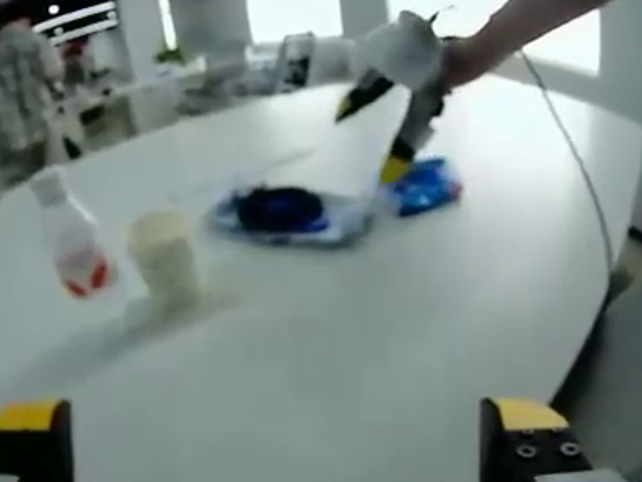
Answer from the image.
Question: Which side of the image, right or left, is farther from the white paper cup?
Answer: Right.

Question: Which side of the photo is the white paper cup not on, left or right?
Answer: Right.

